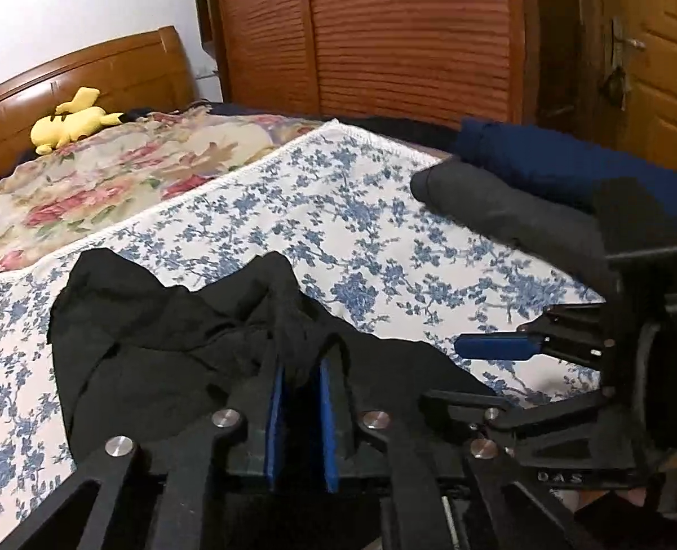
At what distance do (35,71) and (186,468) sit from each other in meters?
1.942

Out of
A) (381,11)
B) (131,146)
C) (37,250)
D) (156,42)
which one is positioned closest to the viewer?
(37,250)

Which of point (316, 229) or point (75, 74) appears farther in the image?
point (75, 74)

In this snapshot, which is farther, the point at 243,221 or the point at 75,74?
the point at 75,74

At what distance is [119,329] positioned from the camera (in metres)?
0.205

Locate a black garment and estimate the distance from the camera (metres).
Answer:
(155,340), 0.203 metres

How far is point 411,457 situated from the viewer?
66 millimetres

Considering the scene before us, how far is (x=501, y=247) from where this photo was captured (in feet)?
1.317

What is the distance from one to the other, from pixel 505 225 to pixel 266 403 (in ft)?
1.246

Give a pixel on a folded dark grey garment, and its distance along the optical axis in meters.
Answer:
[498,211], 0.382 meters

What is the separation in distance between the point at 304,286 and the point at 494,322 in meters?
0.212

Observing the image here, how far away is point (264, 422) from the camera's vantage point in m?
0.077

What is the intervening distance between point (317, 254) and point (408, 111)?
57.3cm

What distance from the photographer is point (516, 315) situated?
317 millimetres

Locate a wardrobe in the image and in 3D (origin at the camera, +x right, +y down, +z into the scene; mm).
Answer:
(397, 3), at (164, -653, 647)

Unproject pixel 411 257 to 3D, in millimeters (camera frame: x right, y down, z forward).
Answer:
(89, -21, 422)

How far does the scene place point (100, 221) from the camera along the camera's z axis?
1.956 feet

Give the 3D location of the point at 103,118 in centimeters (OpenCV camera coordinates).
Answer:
(-101.7, -69.5, 116.4)

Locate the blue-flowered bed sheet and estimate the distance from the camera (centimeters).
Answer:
(341, 227), 49.4 centimeters

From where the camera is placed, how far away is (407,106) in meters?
0.804

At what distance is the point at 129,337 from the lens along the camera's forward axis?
204 mm
